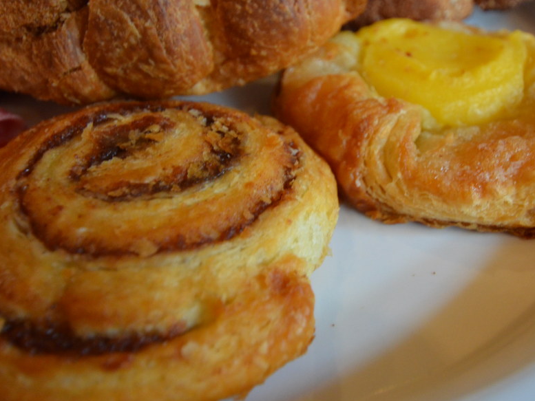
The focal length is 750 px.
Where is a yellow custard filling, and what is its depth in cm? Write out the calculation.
Position in the image: (445, 69)
Endpoints: (361, 50), (523, 87)
Size in pixels = √((523 − 361)² + (87 − 50)²) = 166 px
Actual size ≈ 3.9 cm
Depth = focal length × actual size / size in pixels = 750 × 3.9 / 166 = 17.6 cm
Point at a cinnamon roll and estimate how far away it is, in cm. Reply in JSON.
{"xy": [129, 264], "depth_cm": 12.8}
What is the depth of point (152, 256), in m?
0.129
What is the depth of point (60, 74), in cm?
16.8
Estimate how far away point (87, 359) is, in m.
0.120
